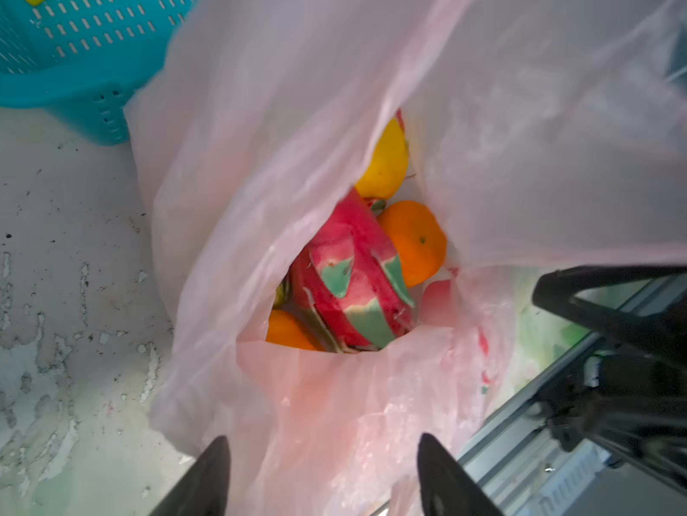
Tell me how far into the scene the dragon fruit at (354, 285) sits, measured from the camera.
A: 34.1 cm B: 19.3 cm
B
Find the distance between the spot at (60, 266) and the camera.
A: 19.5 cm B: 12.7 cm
A
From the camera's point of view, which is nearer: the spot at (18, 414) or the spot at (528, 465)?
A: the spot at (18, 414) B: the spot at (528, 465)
A
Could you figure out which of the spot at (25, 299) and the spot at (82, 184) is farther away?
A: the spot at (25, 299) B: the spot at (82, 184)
B
